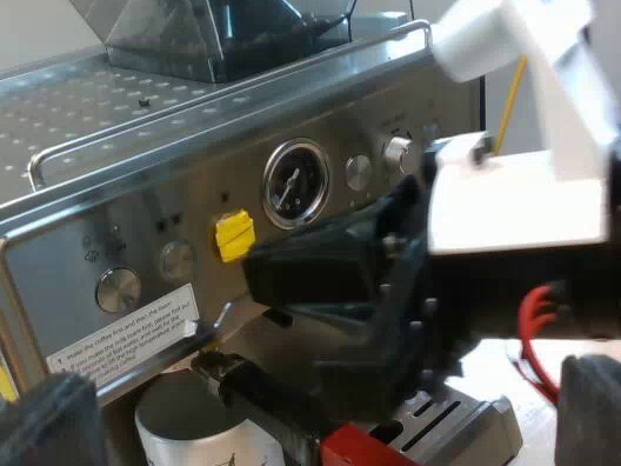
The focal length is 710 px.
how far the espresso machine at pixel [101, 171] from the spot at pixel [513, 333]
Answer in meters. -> Looks like 0.166m.
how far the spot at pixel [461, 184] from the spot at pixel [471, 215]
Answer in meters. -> Looks like 0.012m.
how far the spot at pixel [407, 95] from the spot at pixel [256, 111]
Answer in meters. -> Looks like 0.102m.
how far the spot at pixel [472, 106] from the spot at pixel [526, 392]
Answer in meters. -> Looks like 0.291m.
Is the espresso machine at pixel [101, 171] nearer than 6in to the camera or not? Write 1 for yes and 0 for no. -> 0
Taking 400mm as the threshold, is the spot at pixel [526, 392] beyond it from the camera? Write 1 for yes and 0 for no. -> 1
